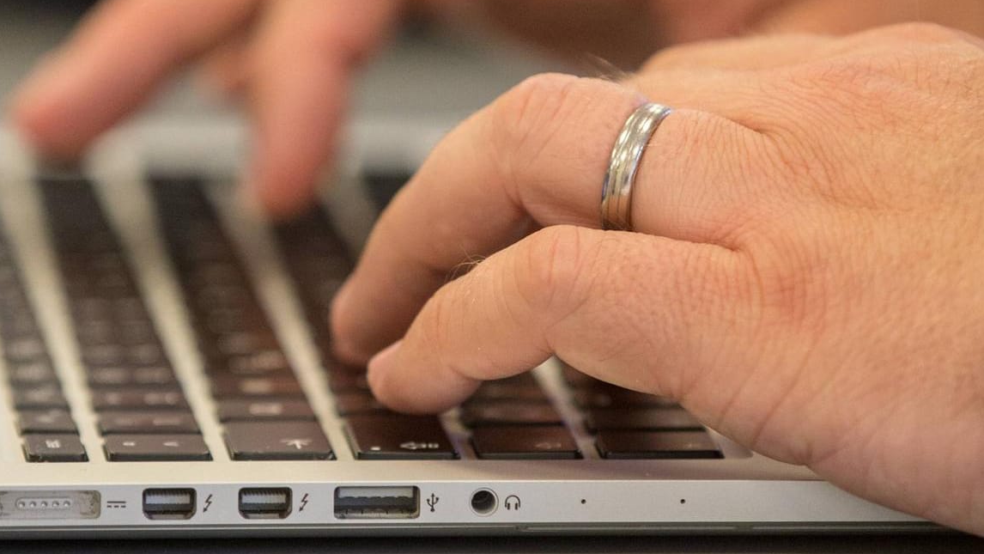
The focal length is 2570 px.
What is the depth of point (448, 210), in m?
0.41
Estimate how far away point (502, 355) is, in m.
0.39
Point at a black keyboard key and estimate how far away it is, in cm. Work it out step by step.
Pixel: (657, 445)
Edges: (599, 443), (718, 447)
Span in pixels = √((718 − 599)² + (447 − 443)²) = 119 px
Physical span ≈ 1.8 cm
Depth = focal length × physical span ÷ span in pixels = 2570 × 1.8 ÷ 119 = 38.9 cm
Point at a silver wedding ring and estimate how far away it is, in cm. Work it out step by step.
Pixel: (627, 164)
Edges: (605, 228), (648, 101)
Span in pixels = √((648 − 605)² + (228 − 101)²) = 134 px
Physical span ≈ 2.1 cm
Depth = focal length × physical span ÷ span in pixels = 2570 × 2.1 ÷ 134 = 40.3 cm
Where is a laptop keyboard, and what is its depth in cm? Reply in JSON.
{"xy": [258, 354], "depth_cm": 44.1}
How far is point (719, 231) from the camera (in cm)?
38.7
